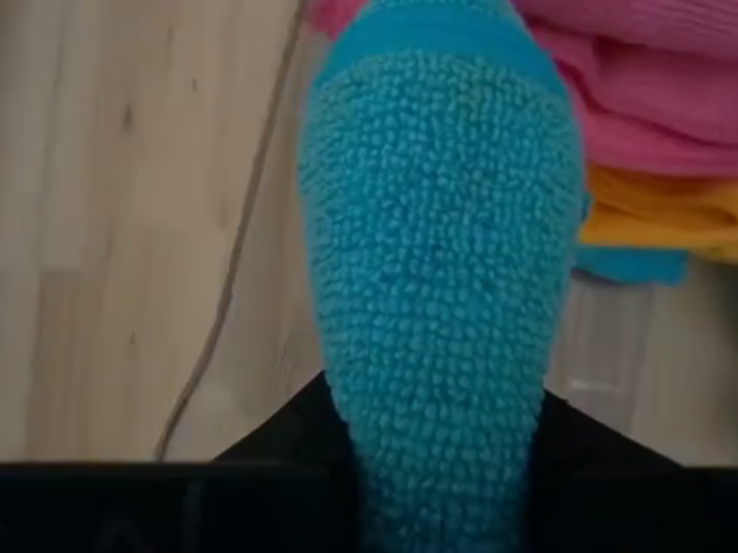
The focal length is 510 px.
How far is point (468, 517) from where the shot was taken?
2.48 inches

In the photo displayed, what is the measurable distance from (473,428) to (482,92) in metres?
0.04

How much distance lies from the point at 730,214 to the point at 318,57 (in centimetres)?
16.1

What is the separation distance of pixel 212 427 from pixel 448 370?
0.15 meters

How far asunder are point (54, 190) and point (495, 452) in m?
0.20

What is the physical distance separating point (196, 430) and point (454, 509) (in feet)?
0.49

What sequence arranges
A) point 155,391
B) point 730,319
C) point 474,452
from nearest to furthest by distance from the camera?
point 474,452 → point 155,391 → point 730,319

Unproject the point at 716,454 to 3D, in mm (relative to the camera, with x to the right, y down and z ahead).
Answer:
(143, 73, 207)

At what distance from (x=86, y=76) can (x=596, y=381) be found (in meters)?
0.24

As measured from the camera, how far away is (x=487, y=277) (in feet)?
0.22

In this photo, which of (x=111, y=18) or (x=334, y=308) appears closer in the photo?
(x=334, y=308)

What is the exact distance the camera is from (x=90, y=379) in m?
0.19

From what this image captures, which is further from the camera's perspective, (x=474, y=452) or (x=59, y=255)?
(x=59, y=255)

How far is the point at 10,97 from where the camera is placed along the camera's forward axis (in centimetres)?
19.7

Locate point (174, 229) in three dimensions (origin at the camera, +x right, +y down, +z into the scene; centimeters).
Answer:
(-7.5, -1.8, 19.7)

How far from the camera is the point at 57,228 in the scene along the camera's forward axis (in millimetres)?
193

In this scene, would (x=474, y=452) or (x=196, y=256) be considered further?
(x=196, y=256)

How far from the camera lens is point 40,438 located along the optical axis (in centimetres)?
18.3

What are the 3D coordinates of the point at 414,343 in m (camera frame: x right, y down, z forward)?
(0.006, 0.009, 0.065)

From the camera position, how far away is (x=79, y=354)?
188mm

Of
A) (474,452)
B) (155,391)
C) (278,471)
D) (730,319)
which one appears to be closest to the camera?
(278,471)

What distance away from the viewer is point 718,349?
21.1 cm

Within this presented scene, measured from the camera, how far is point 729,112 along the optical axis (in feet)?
0.46
